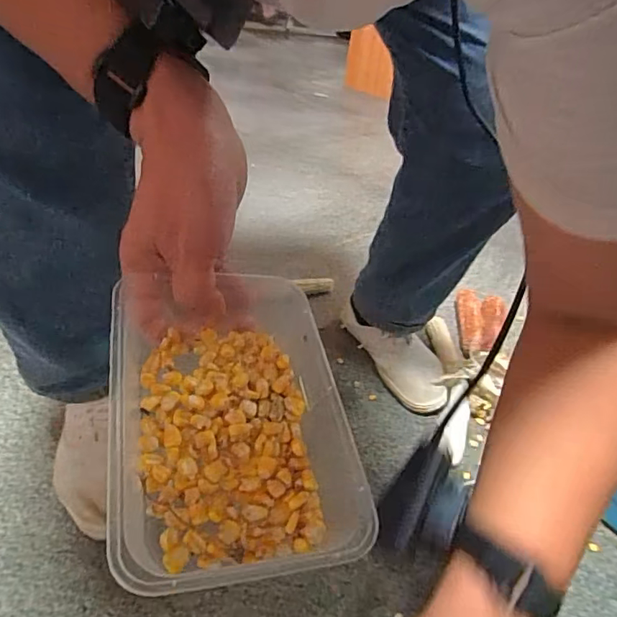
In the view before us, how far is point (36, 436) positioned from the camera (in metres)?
0.597

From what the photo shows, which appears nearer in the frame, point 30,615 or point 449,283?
point 30,615

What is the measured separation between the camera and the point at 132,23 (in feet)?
0.819

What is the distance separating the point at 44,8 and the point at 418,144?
36.8 centimetres

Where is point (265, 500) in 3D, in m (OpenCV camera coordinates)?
(-0.020, 0.090, 0.235)

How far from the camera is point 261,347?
299mm

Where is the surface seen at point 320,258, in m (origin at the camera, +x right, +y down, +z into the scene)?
(0.025, -0.103, 1.035)

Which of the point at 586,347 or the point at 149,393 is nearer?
the point at 149,393

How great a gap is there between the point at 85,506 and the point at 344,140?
182.3 cm

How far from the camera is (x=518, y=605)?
23.3cm

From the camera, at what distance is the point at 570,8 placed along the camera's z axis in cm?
16.4

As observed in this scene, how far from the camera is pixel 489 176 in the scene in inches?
19.69

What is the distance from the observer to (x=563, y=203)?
0.230 m

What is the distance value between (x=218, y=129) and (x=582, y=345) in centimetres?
24.2

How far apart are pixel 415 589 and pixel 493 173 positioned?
1.361 feet

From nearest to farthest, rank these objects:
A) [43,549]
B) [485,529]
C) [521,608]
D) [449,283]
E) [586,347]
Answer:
[521,608] → [485,529] → [586,347] → [43,549] → [449,283]

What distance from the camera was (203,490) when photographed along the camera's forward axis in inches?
9.23

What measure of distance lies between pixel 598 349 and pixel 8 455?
600mm

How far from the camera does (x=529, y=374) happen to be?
0.311m

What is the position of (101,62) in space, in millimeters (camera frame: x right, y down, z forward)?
(-106, -126, 255)

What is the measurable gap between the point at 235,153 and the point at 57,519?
1.446 ft

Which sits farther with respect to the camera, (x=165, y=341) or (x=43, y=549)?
(x=43, y=549)

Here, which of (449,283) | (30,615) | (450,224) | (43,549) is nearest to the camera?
(30,615)
